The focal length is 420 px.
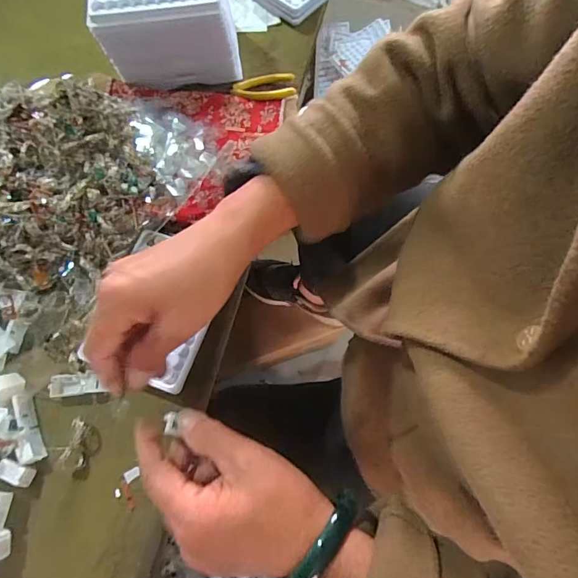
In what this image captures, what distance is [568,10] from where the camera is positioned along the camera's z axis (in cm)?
21.0

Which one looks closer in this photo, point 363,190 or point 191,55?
point 363,190

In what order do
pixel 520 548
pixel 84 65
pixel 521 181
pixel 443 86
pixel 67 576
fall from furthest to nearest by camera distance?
pixel 84 65 > pixel 67 576 > pixel 443 86 > pixel 521 181 > pixel 520 548

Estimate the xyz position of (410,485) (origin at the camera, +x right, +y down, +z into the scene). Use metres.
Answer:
(0.108, 0.172, 0.370)

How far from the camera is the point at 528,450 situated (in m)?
0.188

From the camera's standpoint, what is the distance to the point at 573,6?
20.8 cm

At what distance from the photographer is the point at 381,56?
274 mm

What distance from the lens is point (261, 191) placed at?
0.269 meters

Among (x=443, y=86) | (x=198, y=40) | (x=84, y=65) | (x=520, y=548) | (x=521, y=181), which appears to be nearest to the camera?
(x=520, y=548)

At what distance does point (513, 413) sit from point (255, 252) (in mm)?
174

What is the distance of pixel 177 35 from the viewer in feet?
1.324

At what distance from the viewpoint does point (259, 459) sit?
0.847ft

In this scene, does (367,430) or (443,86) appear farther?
(367,430)

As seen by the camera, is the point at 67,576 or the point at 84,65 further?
the point at 84,65

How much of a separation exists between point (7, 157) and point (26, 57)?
0.791ft

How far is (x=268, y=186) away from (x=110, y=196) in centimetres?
18.7

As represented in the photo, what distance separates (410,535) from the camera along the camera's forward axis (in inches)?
9.52

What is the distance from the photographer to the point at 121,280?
259 millimetres

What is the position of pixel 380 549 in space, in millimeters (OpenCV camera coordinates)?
(51, 145, 236)

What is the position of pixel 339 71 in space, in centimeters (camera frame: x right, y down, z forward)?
(11.6, -49.7, 93.5)

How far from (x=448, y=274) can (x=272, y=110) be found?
28.1 centimetres

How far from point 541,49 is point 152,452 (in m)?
0.335

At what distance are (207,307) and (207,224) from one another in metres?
0.053
